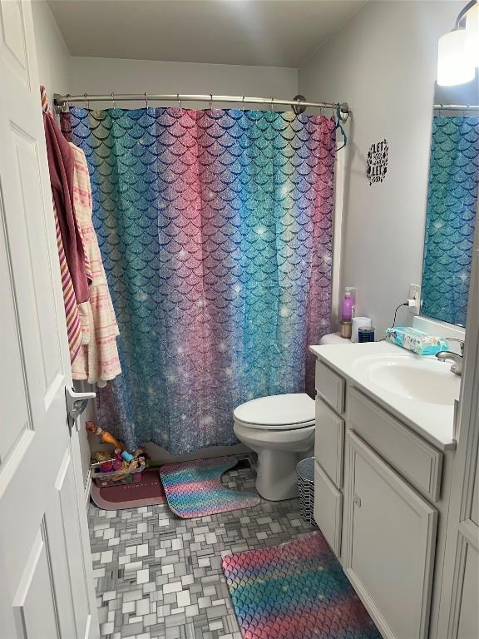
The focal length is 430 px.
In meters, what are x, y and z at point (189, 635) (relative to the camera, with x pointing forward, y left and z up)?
(1.55, 0.18, -1.13)

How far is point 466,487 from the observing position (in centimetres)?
95

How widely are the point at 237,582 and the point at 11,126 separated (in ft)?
5.81

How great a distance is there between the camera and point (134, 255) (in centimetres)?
224

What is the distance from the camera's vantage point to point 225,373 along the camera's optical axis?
2.50 meters

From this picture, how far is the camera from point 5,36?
0.87m

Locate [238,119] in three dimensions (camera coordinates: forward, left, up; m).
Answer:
(2.19, 0.01, 1.02)

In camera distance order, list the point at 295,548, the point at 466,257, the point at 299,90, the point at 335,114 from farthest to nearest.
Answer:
the point at 299,90 > the point at 335,114 > the point at 295,548 > the point at 466,257

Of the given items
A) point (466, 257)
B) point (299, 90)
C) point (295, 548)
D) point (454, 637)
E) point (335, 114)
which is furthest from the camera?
point (299, 90)

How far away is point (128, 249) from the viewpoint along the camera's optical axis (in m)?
2.23

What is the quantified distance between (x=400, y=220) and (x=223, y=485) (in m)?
1.67

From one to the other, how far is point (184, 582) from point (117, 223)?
5.59ft

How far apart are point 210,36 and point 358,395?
81.2 inches

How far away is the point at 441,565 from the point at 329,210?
183 centimetres

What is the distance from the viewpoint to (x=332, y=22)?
2184 mm

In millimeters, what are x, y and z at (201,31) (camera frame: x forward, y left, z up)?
(2258, 198, 1509)

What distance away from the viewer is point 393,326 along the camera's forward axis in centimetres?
198

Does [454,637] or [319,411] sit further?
[319,411]

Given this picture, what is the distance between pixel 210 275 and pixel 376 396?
1.32m

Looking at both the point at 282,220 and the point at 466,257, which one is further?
the point at 282,220

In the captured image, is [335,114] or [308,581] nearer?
[308,581]

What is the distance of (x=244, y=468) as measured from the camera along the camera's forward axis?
102 inches

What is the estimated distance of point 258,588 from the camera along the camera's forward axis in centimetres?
173
